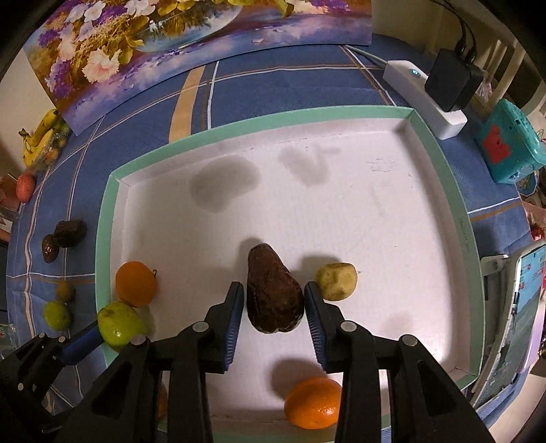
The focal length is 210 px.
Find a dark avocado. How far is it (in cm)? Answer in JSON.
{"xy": [274, 293], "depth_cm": 10.7}
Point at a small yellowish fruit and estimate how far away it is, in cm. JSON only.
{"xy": [337, 281], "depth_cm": 11.1}
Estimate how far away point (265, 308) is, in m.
0.104
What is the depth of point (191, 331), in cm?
7.2
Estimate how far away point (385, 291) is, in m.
0.123
